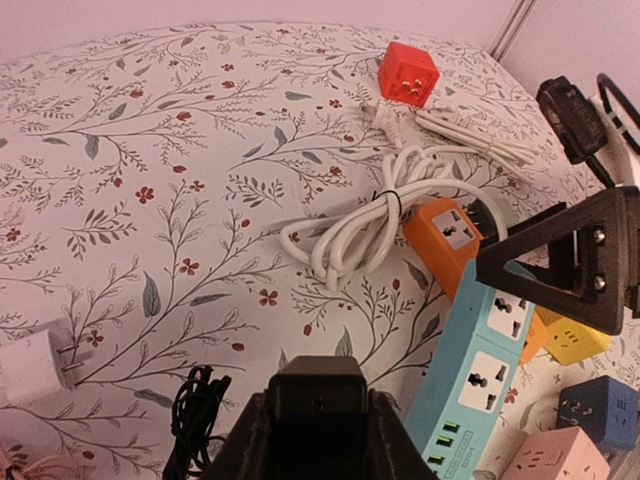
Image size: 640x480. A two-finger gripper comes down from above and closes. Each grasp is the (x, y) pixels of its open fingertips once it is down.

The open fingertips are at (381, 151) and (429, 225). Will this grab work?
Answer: Yes

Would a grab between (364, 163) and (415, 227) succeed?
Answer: Yes

